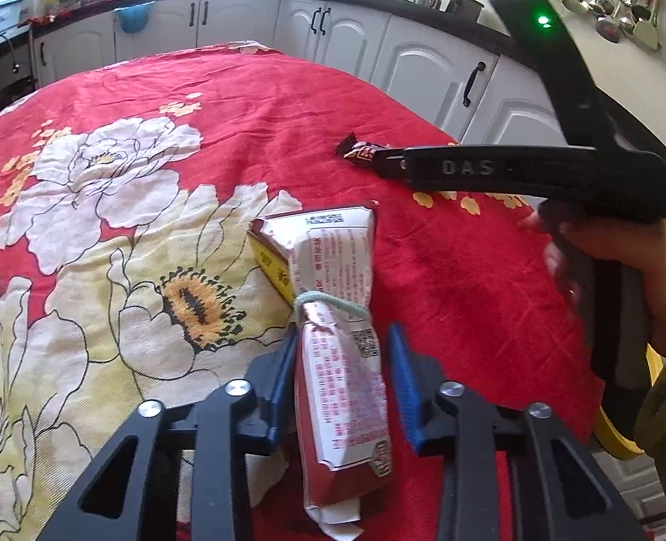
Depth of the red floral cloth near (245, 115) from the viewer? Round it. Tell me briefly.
Around 0.22 m.
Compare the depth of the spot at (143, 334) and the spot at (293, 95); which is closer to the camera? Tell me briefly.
Pretty sure it's the spot at (143, 334).
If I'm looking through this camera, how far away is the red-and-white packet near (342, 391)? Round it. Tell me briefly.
Roughly 0.08 m from the viewpoint.
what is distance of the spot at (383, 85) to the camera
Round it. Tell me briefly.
Its depth is about 0.80 m.
